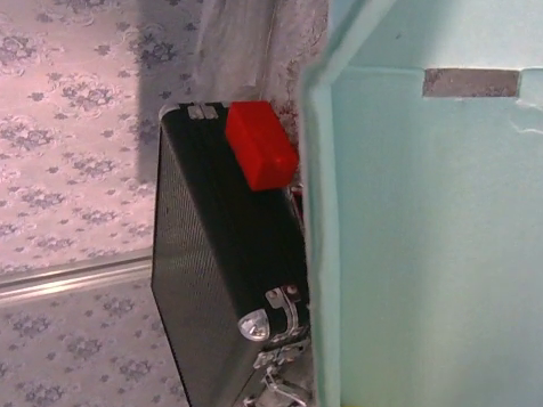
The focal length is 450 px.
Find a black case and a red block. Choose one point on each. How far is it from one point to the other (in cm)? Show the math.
Black case: at (228, 241), depth ~ 29.6 cm
Red block: at (256, 136), depth ~ 30.5 cm
Offset in the image plane ~ 7.4 cm
Depth offset = 30.5 - 29.6 = 0.9 cm
Distance = sqrt(offset in the image plane**2 + depth offset**2) = sqrt(7.4**2 + 0.9**2) = 7.5 cm
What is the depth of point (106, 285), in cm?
77.6
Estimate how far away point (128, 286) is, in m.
0.789
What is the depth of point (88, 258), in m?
0.747
